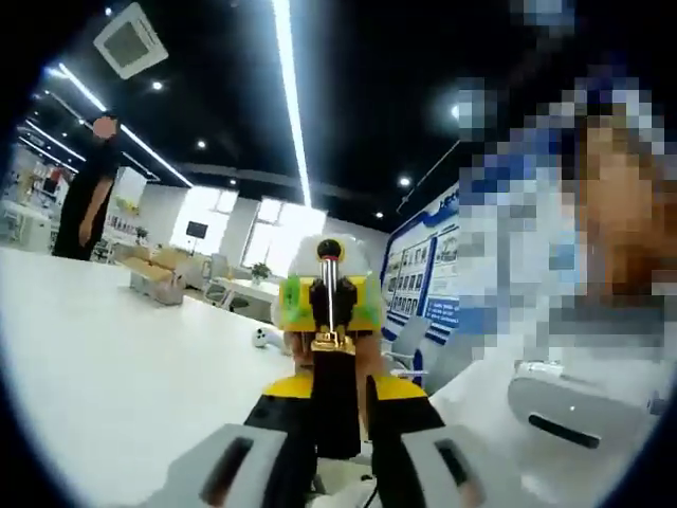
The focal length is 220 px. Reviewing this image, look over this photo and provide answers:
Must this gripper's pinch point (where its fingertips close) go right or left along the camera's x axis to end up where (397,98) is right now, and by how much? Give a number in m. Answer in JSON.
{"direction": "right", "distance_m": 0.575}

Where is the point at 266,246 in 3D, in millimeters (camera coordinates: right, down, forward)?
(-1700, -463, 4677)

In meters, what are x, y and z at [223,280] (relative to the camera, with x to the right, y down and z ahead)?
(-1.244, 0.142, 2.081)

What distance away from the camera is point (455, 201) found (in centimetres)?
258.1

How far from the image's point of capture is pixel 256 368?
0.45 meters

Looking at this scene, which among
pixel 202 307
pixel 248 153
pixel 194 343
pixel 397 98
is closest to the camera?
pixel 194 343

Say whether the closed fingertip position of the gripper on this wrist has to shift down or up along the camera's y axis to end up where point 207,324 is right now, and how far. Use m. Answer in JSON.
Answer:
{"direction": "down", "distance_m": 0.135}

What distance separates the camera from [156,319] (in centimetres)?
45.8

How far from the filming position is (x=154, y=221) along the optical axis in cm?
416.5

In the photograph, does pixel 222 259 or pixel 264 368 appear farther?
pixel 222 259

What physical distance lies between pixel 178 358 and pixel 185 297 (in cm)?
61.1

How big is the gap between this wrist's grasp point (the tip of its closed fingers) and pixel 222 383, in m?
0.34

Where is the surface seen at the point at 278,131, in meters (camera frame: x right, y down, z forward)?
(-0.959, -1.999, 2.762)

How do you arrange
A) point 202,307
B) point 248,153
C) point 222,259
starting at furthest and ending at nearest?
1. point 248,153
2. point 222,259
3. point 202,307

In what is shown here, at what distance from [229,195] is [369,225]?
348.2cm

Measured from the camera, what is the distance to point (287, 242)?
476.1 cm

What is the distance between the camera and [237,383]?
35.2 cm

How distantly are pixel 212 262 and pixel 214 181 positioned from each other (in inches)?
128.67

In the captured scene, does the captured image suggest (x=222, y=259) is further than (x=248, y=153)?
No

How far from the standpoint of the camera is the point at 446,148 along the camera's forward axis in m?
2.36

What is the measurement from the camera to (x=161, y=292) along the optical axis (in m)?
0.59

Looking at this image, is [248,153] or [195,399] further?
[248,153]

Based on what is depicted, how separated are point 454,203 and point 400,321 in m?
1.78

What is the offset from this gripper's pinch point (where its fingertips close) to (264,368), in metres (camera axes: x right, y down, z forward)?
(-0.182, 0.188, 0.340)

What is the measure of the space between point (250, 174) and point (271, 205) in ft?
3.21

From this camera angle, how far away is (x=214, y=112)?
2276 mm

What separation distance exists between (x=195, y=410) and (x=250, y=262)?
15.425 ft
